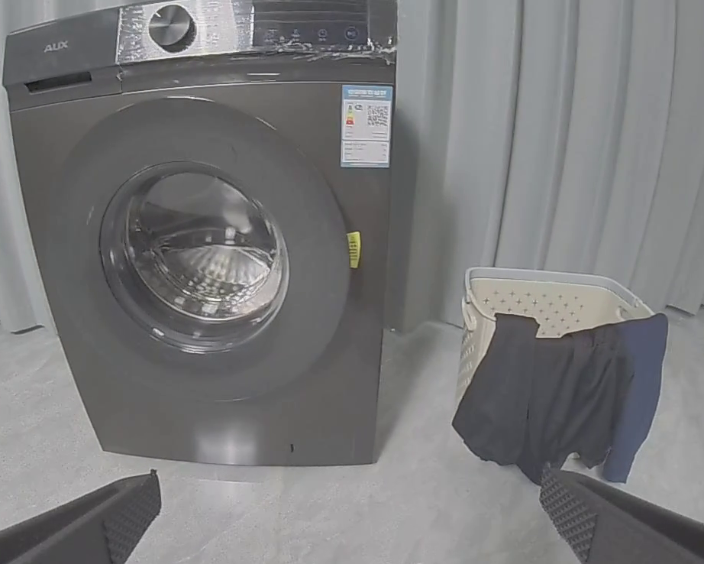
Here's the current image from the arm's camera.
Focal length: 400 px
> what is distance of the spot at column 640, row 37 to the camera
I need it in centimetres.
~97.8 centimeters.
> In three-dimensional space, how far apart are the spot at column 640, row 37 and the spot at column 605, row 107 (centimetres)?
~29.7 centimeters.
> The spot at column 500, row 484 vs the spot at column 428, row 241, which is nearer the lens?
The spot at column 500, row 484.
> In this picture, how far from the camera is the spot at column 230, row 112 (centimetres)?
~47.0 centimeters.
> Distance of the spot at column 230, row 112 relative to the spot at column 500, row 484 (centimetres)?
~83.1 centimeters.
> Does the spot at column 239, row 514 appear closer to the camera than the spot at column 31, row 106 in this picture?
No.
